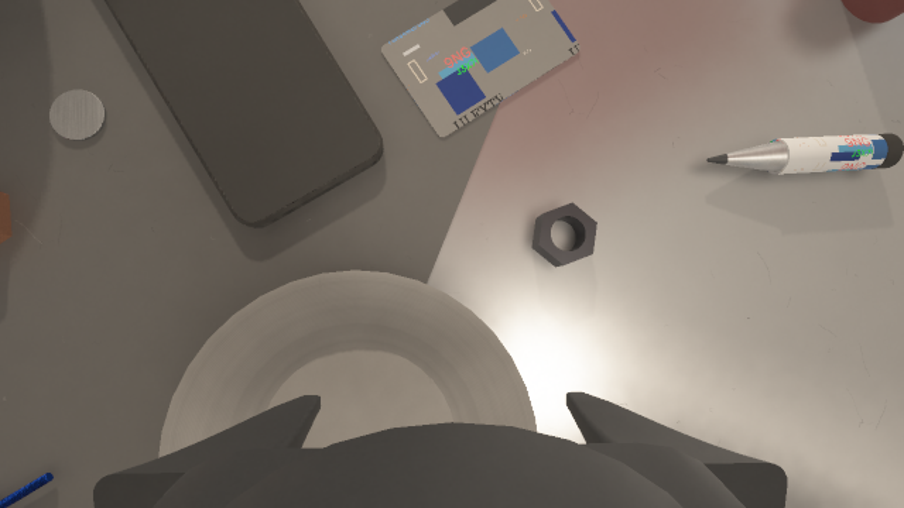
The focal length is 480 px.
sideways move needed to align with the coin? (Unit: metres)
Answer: 0.164 meters left.
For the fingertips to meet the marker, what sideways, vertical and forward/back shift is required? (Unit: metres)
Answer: 0.181 meters right, 0.074 meters up, 0.101 meters forward.
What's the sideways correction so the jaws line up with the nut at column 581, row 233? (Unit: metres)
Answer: 0.066 meters right.
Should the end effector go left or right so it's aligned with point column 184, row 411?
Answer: Left.
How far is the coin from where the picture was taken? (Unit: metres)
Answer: 0.219 meters.
